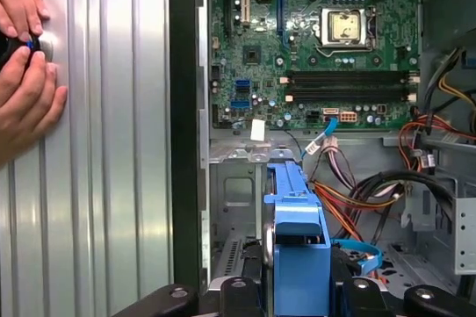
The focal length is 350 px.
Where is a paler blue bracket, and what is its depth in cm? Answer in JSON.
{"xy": [301, 262], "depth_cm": 12.4}
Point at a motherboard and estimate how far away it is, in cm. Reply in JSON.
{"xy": [313, 8], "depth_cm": 40.6}
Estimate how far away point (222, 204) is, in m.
0.426
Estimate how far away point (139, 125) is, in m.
0.427
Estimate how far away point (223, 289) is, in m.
0.104
